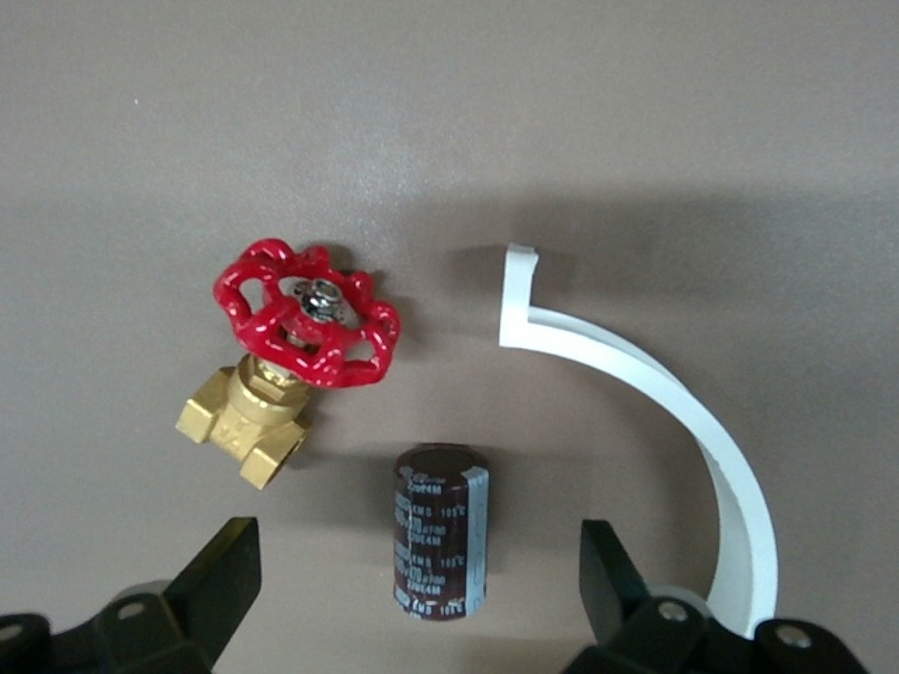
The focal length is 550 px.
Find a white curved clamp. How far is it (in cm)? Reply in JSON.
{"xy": [745, 586], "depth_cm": 16.4}
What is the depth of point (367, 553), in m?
0.195
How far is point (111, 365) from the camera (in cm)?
19.0
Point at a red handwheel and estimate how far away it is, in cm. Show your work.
Location: (319, 315)
Endpoints: (226, 268), (391, 355)
Apparent size = sqrt((391 - 226)^2 + (355 - 268)^2) = 187 px
True size: about 4.7 cm
Distance from the camera = focal length * true size / apparent size = 550 * 4.7 / 187 = 13.8 cm
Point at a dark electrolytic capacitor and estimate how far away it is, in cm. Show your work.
Location: (441, 478)
Endpoints: (441, 444), (441, 619)
Apparent size = 619 - 444 = 175 px
True size: about 5.2 cm
Distance from the camera = focal length * true size / apparent size = 550 * 5.2 / 175 = 16.3 cm
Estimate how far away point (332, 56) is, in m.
0.162
